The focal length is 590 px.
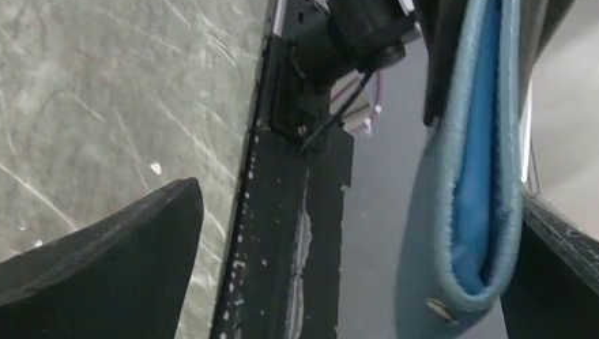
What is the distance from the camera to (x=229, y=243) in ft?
1.647

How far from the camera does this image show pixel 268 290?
0.504 m

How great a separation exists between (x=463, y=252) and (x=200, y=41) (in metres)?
0.483

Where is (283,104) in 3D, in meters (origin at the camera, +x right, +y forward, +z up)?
(-0.014, 0.584, 0.065)

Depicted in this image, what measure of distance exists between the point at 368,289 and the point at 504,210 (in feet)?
1.624

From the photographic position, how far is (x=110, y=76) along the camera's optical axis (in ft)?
1.551

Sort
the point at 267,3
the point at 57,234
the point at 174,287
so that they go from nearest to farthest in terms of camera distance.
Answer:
the point at 174,287 < the point at 57,234 < the point at 267,3

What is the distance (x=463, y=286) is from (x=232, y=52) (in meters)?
0.501

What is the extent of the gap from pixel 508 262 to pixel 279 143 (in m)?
0.476

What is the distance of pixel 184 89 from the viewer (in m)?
0.519

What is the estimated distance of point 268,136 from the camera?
561 millimetres

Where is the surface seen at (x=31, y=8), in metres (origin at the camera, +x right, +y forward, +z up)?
(-0.195, 0.448, 0.119)

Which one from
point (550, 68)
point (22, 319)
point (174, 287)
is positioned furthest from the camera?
point (550, 68)

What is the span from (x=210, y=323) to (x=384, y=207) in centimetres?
25.9

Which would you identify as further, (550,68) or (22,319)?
(550,68)

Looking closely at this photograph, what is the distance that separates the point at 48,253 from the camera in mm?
101

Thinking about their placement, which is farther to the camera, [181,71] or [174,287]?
[181,71]

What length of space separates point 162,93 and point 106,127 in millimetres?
63

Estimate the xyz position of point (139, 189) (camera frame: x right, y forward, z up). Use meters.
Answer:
(-0.118, 0.457, -0.014)

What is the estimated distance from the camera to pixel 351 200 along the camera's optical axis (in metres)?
0.614

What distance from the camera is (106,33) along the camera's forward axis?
48.4 centimetres

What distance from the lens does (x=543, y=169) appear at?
173.2 cm

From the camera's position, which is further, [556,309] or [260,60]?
[260,60]
